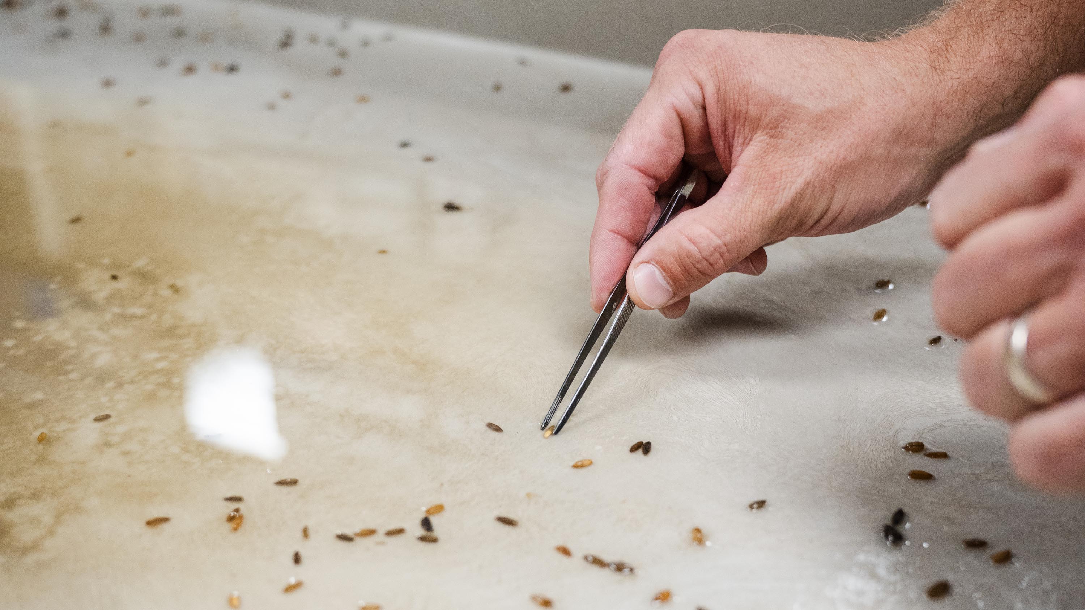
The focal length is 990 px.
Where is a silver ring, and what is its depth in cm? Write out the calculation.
Position in the image: (1022, 367)
Endpoints: (1013, 320), (1035, 404)
Size in the image = sqrt((1035 - 1013)^2 + (404 - 320)^2) = 87 px
True size: about 1.8 cm
Depth = focal length * true size / size in the image = 990 * 1.8 / 87 = 20.5 cm
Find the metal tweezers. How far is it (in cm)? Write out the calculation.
Position in the image: (609, 309)
Endpoints: (552, 433), (691, 170)
Size in the image = sqrt((691 - 552)^2 + (433 - 170)^2) = 297 px
True size: about 9.7 cm
Depth = focal length * true size / size in the image = 990 * 9.7 / 297 = 32.3 cm
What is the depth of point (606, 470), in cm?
28.9
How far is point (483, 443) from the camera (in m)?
0.299
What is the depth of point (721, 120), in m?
0.327
